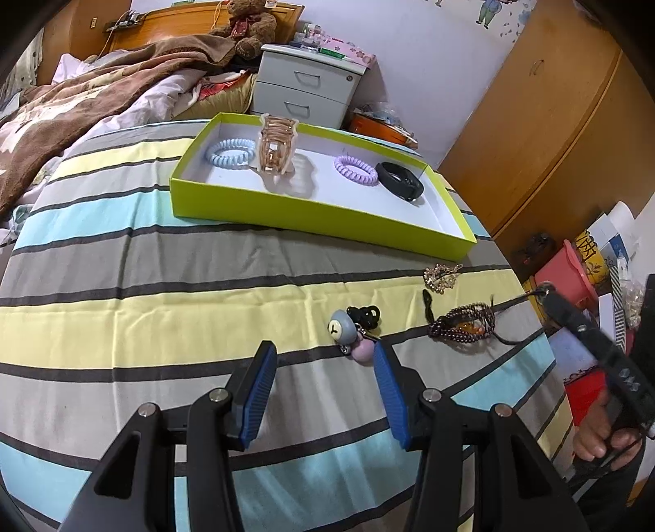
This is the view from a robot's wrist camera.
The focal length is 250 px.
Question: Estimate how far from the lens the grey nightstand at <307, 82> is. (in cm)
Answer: 72.7 centimetres

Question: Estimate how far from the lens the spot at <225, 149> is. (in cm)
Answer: 22.9 centimetres

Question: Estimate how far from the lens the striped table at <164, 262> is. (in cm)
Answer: 14.1 centimetres

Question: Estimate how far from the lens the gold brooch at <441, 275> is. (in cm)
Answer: 22.1 centimetres

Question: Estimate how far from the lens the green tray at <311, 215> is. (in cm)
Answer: 17.7 centimetres

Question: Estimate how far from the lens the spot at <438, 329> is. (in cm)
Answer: 17.8 centimetres

